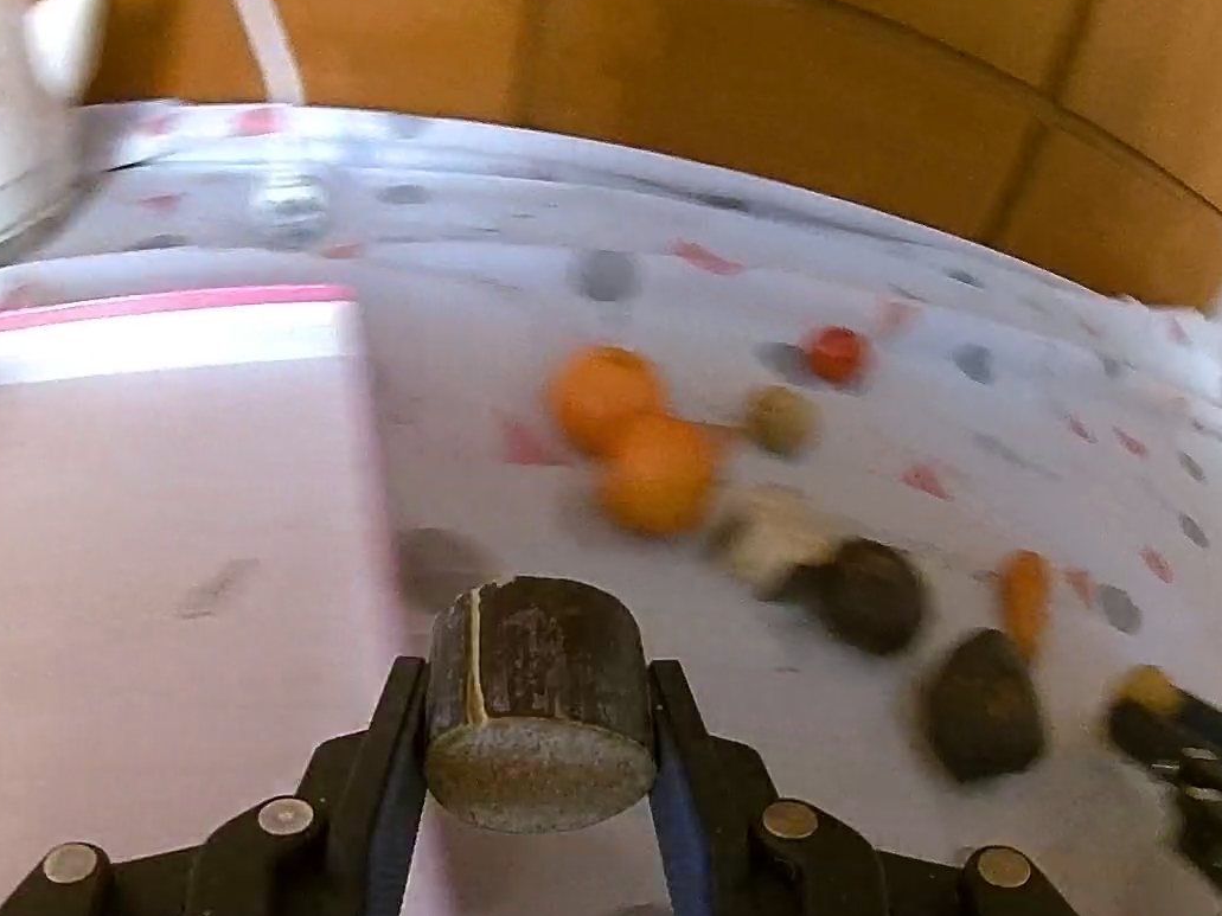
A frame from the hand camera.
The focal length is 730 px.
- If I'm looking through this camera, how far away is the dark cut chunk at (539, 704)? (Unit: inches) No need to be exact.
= 4
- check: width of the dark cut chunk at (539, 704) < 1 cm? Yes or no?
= no
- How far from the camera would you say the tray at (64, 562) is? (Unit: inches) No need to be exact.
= 7
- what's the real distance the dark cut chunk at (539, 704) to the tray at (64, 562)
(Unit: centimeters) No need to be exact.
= 17
